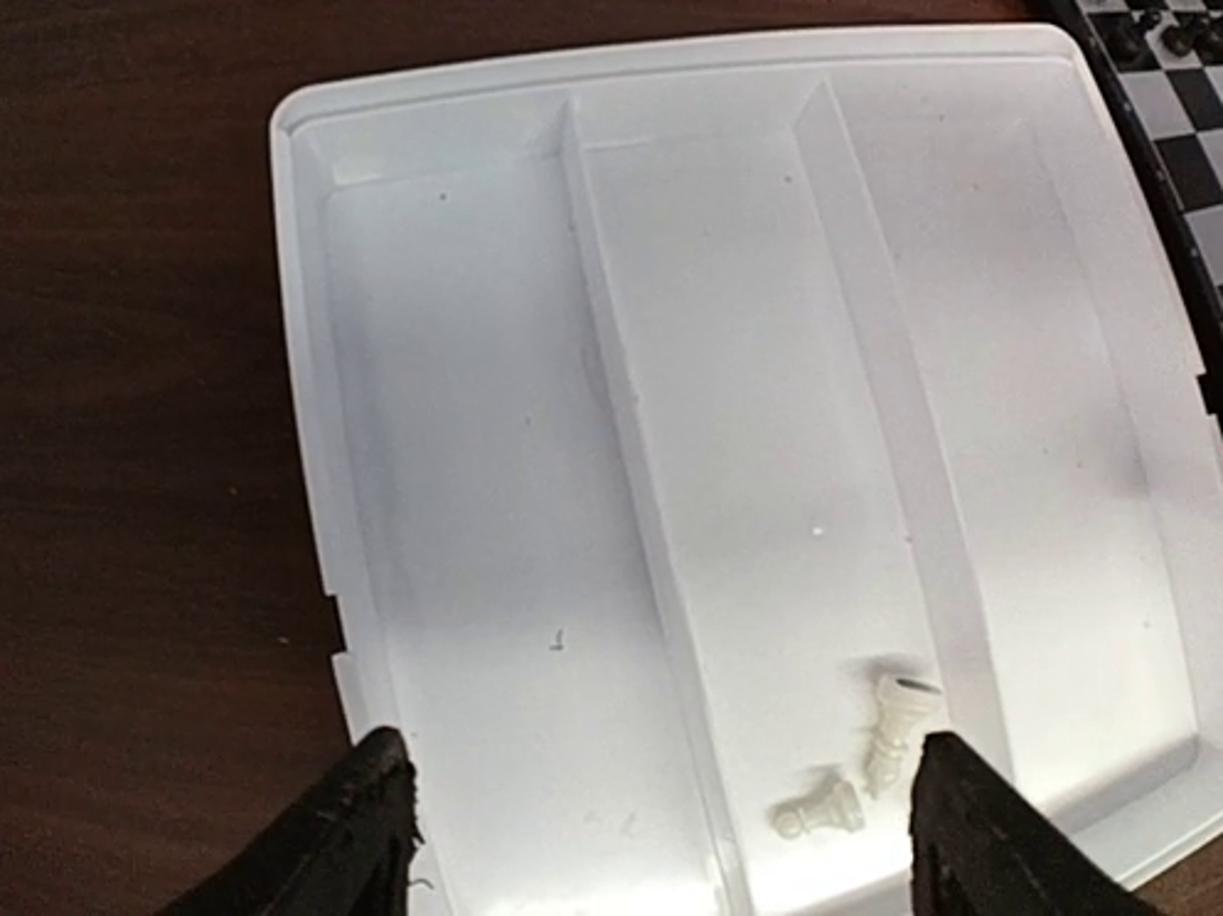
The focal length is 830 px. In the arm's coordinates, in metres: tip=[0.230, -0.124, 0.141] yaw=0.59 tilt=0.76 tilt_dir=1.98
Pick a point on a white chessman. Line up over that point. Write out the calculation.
White chessman: at (828, 806)
Where the gripper would land: (586, 687)
Offset right in the picture ≈ 0.069 m
Offset up in the picture ≈ -0.037 m
Picture right, in the arm's axes = (cos(yaw), sin(yaw)) = (cos(0.59), sin(0.59)) = (0.831, 0.556)
Picture up, in the arm's axes = (-sin(yaw), cos(yaw)) = (-0.556, 0.831)
Move = offset right * picture right + offset up * picture up = 0.069 * (0.831, 0.556) + (-0.037) * (-0.556, 0.831) = (0.078, 0.008) m
Target = tip + move = (0.230, -0.124) + (0.078, 0.008) = (0.308, -0.116) m
Length of the move = sqrt(0.078^2 + 0.008^2) = 0.078 m
Lined up to begin with (within 0.02 m)? 0.078 >= 0.02, so no
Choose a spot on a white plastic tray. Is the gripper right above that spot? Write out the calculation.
White plastic tray: at (746, 375)
Where the gripper would land: (586, 687)
Offset right in the picture ≈ 0.045 m
Offset up in the picture ≈ 0.091 m
Picture right, in the arm's axes = (cos(yaw), sin(yaw)) = (cos(0.59), sin(0.59)) = (0.831, 0.556)
Picture up, in the arm's axes = (-sin(yaw), cos(yaw)) = (-0.556, 0.831)
Move = offset right * picture right + offset up * picture up = 0.045 * (0.831, 0.556) + 0.091 * (-0.556, 0.831) = (-0.013, 0.101) m
Target = tip + move = (0.230, -0.124) + (-0.013, 0.101) = (0.217, -0.023) m
Length of the move = sqrt((-0.013)^2 + 0.101^2) = 0.102 m
Lined up (within 0.02 m)? 0.102 >= 0.02, so no
